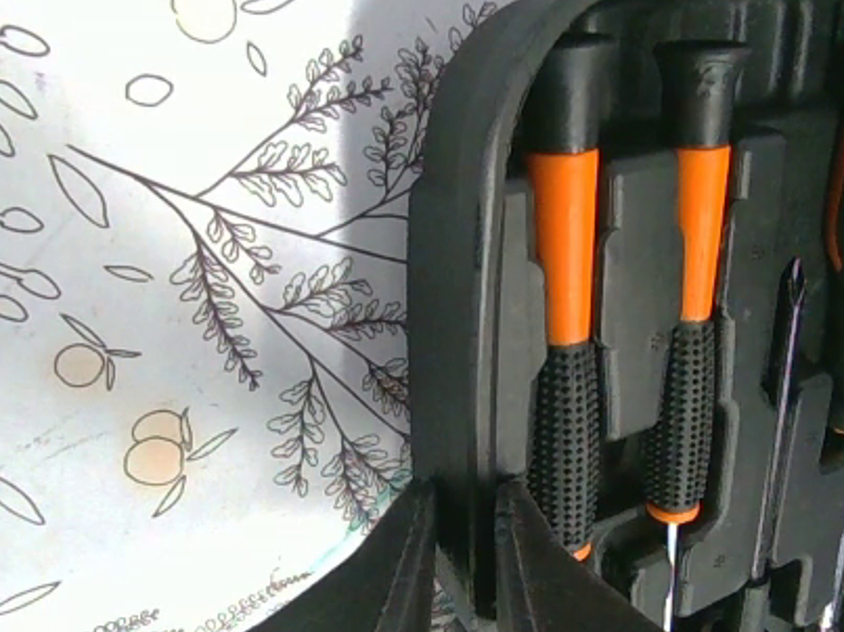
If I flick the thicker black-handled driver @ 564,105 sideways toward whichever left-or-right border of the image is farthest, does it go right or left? left
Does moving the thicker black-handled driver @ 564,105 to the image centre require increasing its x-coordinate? no
